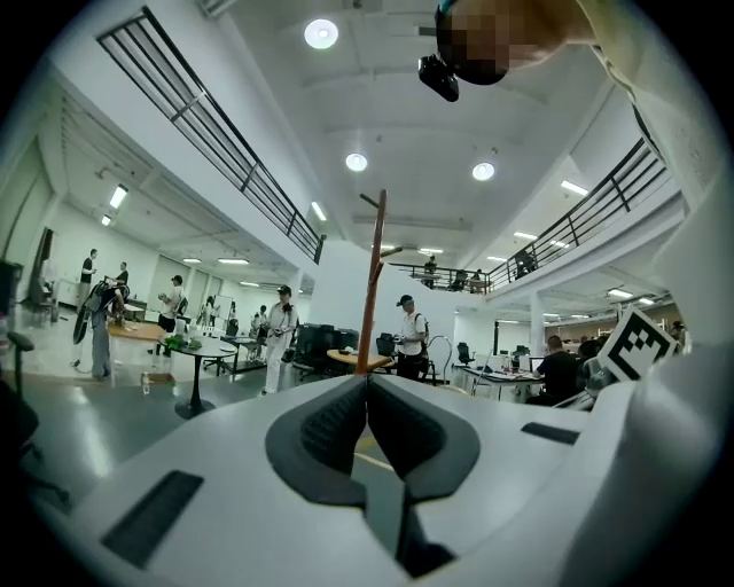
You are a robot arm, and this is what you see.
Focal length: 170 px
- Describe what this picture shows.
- A fisheye view over a gripper's dark jaws shows a brown pole with short pegs in a large white room with railed balconies, where several people stand or sit among tables and chairs.
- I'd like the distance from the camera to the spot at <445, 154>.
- 3.85 metres
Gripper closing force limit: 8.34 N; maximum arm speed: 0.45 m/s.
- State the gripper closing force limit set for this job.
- The gripper closing force limit is 8.34 N.
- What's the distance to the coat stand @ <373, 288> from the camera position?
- 0.59 metres
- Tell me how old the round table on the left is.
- I can't tell the table's age from a photo.
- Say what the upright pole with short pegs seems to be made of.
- It seems to be made of wood.
